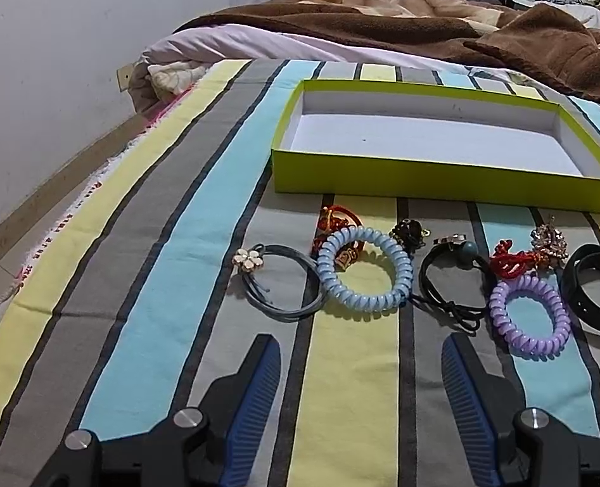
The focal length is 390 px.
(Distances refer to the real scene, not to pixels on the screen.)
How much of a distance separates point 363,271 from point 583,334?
13.5cm

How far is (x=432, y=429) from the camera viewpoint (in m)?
0.147

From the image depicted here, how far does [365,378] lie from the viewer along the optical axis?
0.559 ft

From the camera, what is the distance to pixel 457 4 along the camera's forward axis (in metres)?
1.026

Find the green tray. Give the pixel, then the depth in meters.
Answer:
(446, 182), 0.253 meters

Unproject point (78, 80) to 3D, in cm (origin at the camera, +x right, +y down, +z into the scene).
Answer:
(-80.8, -56.4, 113.3)

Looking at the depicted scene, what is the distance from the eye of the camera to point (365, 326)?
0.193 metres

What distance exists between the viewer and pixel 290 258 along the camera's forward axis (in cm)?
23.1

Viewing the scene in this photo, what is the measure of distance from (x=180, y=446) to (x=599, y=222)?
0.313 metres

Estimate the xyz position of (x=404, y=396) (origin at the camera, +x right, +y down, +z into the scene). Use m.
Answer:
(0.045, 0.069, 0.161)

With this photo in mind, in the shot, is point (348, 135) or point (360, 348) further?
point (348, 135)

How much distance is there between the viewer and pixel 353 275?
21.9 centimetres

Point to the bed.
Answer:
(352,439)

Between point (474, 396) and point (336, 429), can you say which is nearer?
point (474, 396)

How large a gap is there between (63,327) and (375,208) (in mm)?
216

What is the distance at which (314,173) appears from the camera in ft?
0.864

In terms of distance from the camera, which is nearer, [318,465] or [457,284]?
[318,465]

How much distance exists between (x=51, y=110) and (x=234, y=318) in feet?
4.235

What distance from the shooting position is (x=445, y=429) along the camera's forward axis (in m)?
0.146
